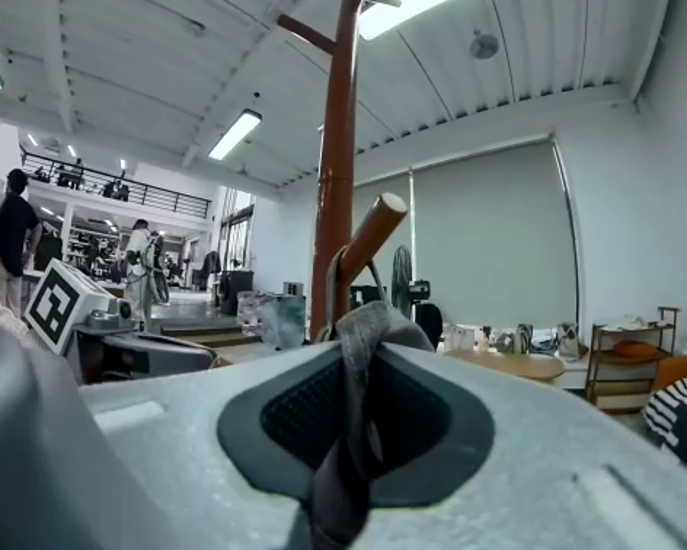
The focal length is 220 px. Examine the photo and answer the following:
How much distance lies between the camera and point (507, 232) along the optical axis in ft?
6.14

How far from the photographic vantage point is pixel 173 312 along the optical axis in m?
3.81

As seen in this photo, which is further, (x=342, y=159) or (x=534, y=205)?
(x=534, y=205)

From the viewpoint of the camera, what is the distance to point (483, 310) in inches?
80.89

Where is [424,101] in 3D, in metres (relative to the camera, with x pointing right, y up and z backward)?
(0.803, 1.758, -1.707)

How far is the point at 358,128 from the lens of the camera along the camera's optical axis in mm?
2293

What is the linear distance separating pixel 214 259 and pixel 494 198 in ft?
24.96

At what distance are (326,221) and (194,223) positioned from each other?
27.165 feet

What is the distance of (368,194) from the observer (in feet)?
10.19

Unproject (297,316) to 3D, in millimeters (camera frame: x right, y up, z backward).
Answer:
(-731, -667, -3540)

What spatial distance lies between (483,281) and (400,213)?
242.6 cm

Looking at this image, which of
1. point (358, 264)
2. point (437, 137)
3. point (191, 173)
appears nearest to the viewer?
point (358, 264)

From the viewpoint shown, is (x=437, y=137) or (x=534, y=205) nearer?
(x=534, y=205)

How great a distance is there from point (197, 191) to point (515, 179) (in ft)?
27.92

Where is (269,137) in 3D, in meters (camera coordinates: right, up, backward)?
(-1.044, 1.819, -2.566)

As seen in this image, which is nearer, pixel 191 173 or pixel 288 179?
pixel 191 173

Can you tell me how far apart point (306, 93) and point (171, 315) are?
419.6 centimetres

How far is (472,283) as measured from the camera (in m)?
2.14

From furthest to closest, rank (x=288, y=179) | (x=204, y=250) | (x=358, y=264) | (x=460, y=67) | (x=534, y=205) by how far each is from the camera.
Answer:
(x=204, y=250) > (x=288, y=179) > (x=534, y=205) > (x=460, y=67) > (x=358, y=264)

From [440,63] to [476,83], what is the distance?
459 millimetres

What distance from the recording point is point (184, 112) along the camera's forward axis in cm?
193.9

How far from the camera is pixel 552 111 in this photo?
48.62 inches

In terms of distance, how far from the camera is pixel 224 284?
4279mm
